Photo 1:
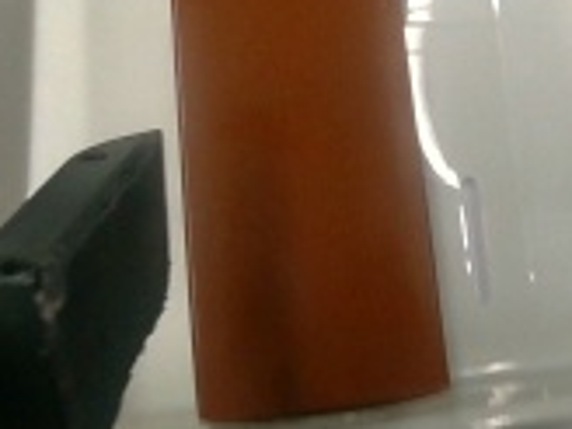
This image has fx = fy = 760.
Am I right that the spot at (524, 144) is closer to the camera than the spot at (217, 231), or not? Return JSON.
{"value": false}
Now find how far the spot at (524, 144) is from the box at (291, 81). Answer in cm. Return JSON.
{"value_cm": 9.3}
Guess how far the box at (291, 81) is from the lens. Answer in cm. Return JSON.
{"value_cm": 15.2}
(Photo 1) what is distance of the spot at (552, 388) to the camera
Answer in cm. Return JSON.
{"value_cm": 19.6}
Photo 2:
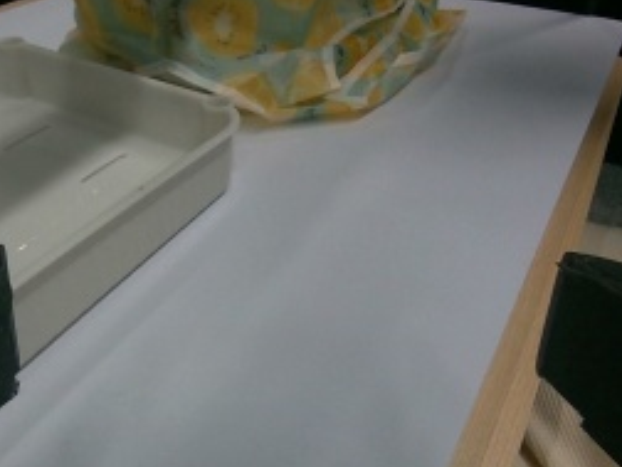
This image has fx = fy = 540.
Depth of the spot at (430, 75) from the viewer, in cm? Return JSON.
{"value_cm": 41.3}
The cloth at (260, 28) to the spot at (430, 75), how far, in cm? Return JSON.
{"value_cm": 14.2}
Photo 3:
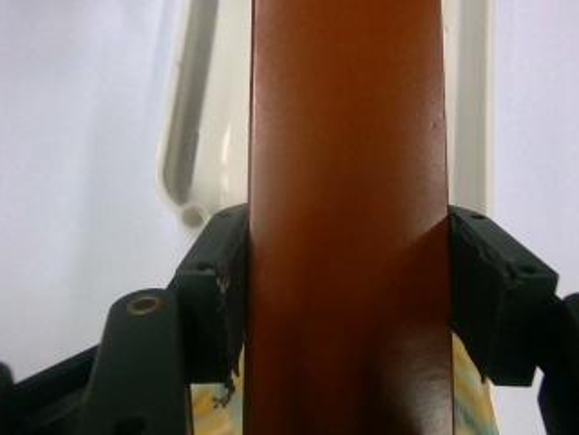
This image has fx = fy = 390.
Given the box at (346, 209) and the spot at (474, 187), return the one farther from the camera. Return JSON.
{"value": "spot at (474, 187)"}
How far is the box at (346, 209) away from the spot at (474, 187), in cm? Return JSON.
{"value_cm": 21.2}
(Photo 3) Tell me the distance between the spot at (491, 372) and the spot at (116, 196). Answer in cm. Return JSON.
{"value_cm": 22.9}
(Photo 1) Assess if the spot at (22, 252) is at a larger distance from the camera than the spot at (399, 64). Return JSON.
{"value": false}
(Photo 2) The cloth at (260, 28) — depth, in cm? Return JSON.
{"value_cm": 33.2}
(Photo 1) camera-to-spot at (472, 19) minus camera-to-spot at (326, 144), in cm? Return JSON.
{"value_cm": 6.7}
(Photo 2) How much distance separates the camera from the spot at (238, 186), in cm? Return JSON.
{"value_cm": 28.5}
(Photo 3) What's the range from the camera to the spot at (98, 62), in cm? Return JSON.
{"value_cm": 25.0}
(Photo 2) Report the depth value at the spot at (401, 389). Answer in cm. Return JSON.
{"value_cm": 19.8}
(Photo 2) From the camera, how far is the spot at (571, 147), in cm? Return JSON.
{"value_cm": 34.5}
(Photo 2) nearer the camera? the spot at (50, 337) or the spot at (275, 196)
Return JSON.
{"value": "spot at (50, 337)"}
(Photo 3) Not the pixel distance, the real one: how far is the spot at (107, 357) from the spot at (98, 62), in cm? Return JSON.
{"value_cm": 24.7}
